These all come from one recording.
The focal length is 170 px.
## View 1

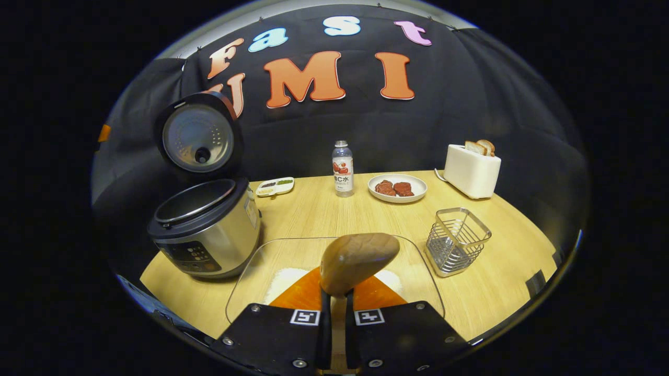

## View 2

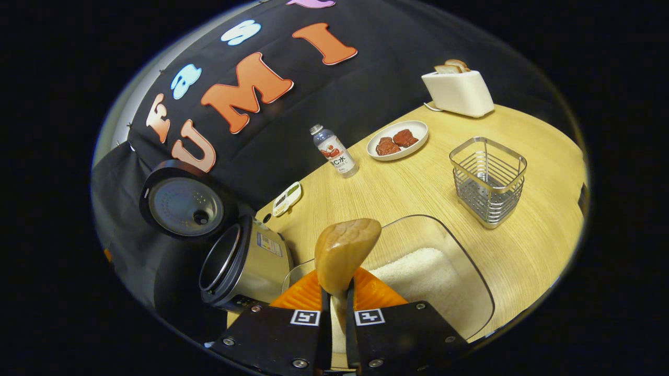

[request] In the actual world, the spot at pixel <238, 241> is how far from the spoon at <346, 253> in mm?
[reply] Between the spot at pixel <238, 241> and the spoon at <346, 253>, the distance is 242 millimeters.
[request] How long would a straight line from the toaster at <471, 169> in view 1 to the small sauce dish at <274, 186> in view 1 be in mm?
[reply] The straight-line distance between the toaster at <471, 169> in view 1 and the small sauce dish at <274, 186> in view 1 is 723 millimeters.
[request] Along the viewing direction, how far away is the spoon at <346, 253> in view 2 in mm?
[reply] The estimated depth of the spoon at <346, 253> in view 2 from the camera is 85 millimeters.
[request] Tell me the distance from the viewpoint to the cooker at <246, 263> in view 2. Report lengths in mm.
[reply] The cooker at <246, 263> in view 2 has a depth from the camera of 206 millimeters.
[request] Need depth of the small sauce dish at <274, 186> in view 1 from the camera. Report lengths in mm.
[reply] The camera sees the small sauce dish at <274, 186> in view 1 at a depth of 659 millimeters.
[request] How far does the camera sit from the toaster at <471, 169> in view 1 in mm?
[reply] The estimated depth of the toaster at <471, 169> in view 1 from the camera is 385 millimeters.
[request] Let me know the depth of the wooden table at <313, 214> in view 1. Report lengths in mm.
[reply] The camera's distance to the wooden table at <313, 214> in view 1 comes out to 456 millimeters.
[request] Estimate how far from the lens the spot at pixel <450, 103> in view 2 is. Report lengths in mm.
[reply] The spot at pixel <450, 103> in view 2 lies at roughly 343 millimeters from the camera.
